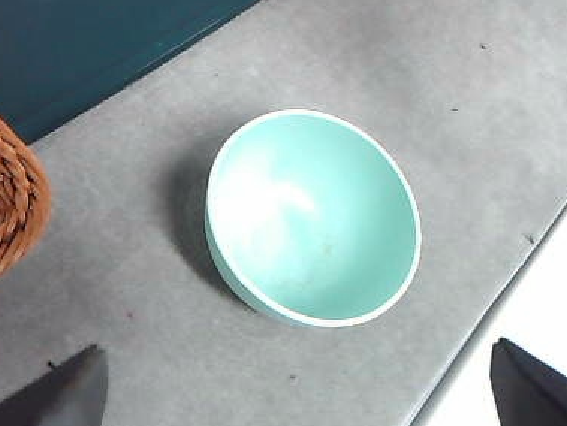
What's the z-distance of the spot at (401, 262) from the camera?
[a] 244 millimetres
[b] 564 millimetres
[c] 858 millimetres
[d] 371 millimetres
d
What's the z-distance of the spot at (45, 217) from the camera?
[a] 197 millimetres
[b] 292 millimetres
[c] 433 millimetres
b
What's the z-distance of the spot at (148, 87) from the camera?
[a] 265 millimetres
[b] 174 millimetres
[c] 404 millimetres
c
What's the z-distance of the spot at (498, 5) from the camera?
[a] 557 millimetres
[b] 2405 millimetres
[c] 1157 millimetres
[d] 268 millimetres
a
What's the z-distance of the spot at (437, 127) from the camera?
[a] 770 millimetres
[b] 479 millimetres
b
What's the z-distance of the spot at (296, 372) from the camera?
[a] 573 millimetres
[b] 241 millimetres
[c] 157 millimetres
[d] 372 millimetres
d
